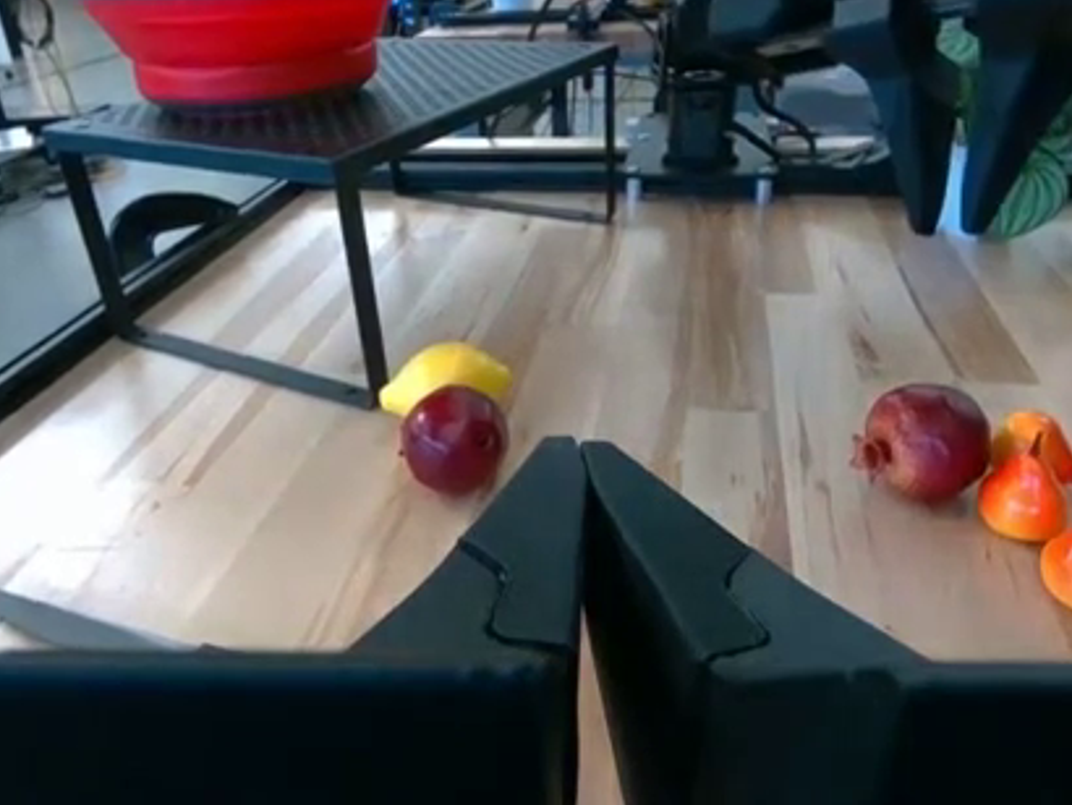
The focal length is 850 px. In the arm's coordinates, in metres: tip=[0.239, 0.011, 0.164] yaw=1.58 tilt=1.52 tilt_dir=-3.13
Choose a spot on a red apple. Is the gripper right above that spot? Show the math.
Red apple: at (453, 432)
Spot straight below the gripper: below the image
Gap right in the image ≈ -0.037 m
Gap up in the image ≈ 0.230 m
Image right, in the arm's axes = (cos(yaw), sin(yaw)) = (cos(1.58), sin(1.58)) = (-0.009, 1.000)
Image up, in the arm's axes = (-sin(yaw), cos(yaw)) = (-1.000, -0.009)
Move = gap right * image right + gap up * image up = -0.037 * (-0.009, 1.000) + 0.230 * (-1.000, -0.009) = (-0.230, -0.039) m
Target = tip + move = (0.239, 0.011) + (-0.230, -0.039) = (0.009, -0.028) m
Distance to move = sqrt((-0.230)^2 + (-0.039)^2) = 0.233 m
Lined up (within 0.02 m)? 0.233 >= 0.02, so no
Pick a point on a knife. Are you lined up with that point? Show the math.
Knife: at (45, 623)
Spot straight below the gripper: below the image
Gap right in the image ≈ -0.192 m
Gap up in the image ≈ 0.161 m
Image right, in the arm's axes = (cos(yaw), sin(yaw)) = (cos(1.58), sin(1.58)) = (-0.009, 1.000)
Image up, in the arm's axes = (-sin(yaw), cos(yaw)) = (-1.000, -0.009)
Move = gap right * image right + gap up * image up = -0.192 * (-0.009, 1.000) + 0.161 * (-1.000, -0.009) = (-0.159, -0.193) m
Target = tip + move = (0.239, 0.011) + (-0.159, -0.193) = (0.080, -0.182) m
Distance to move = sqrt((-0.159)^2 + (-0.193)^2) = 0.250 m
Lined up (within 0.02 m)? 0.250 >= 0.02, so no
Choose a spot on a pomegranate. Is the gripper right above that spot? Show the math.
Pomegranate: at (924, 443)
Spot straight below the gripper: below the image
Gap right in the image ≈ 0.157 m
Gap up in the image ≈ 0.210 m
Image right, in the arm's axes = (cos(yaw), sin(yaw)) = (cos(1.58), sin(1.58)) = (-0.009, 1.000)
Image up, in the arm's axes = (-sin(yaw), cos(yaw)) = (-1.000, -0.009)
Move = gap right * image right + gap up * image up = 0.157 * (-0.009, 1.000) + 0.210 * (-1.000, -0.009) = (-0.211, 0.155) m
Target = tip + move = (0.239, 0.011) + (-0.211, 0.155) = (0.028, 0.166) m
Distance to move = sqrt((-0.211)^2 + 0.155^2) = 0.262 m
Lined up (within 0.02 m)? 0.262 >= 0.02, so no
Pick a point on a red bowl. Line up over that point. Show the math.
Red bowl: at (244, 24)
Spot straight below the gripper: below the image
Gap right in the image ≈ -0.141 m
Gap up in the image ≈ 0.360 m
Image right, in the arm's axes = (cos(yaw), sin(yaw)) = (cos(1.58), sin(1.58)) = (-0.009, 1.000)
Image up, in the arm's axes = (-sin(yaw), cos(yaw)) = (-1.000, -0.009)
Move = gap right * image right + gap up * image up = -0.141 * (-0.009, 1.000) + 0.360 * (-1.000, -0.009) = (-0.359, -0.144) m
Target = tip + move = (0.239, 0.011) + (-0.359, -0.144) = (-0.120, -0.133) m
Distance to move = sqrt((-0.359)^2 + (-0.144)^2) = 0.387 m
Lined up before moving (within 0.02 m)? 0.387 >= 0.02, so no
